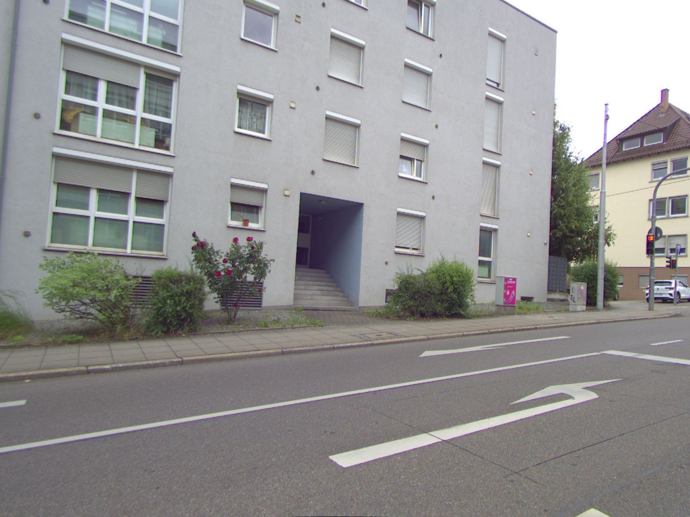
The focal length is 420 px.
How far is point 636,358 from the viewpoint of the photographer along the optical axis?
7439 mm

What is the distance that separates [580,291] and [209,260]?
14.2 meters

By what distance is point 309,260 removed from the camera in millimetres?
18175

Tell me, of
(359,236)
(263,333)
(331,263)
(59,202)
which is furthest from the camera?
(331,263)

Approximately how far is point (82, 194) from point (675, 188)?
3928 centimetres

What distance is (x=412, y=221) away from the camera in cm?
1644

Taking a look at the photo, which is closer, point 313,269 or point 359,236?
point 359,236

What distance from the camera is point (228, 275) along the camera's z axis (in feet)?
35.5

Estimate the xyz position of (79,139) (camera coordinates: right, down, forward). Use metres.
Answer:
(-6.65, -2.86, 10.55)

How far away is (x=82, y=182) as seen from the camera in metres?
10.7

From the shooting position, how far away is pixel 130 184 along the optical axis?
11.3 metres

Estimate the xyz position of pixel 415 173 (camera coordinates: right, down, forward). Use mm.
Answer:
(2783, -3206, 16810)

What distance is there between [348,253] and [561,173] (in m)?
13.1

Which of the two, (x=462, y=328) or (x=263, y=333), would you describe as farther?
(x=462, y=328)

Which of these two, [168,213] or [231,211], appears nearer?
[168,213]

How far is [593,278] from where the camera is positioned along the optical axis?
18.5m

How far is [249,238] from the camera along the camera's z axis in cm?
1284

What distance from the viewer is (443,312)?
532 inches

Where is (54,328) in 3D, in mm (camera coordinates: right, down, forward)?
(-6218, 1443, 8986)

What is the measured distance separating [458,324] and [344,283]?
5127 mm

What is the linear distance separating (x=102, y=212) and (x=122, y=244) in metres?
0.91

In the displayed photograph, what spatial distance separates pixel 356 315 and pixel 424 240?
17.2ft

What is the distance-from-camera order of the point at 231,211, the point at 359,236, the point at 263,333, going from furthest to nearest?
the point at 359,236 → the point at 231,211 → the point at 263,333
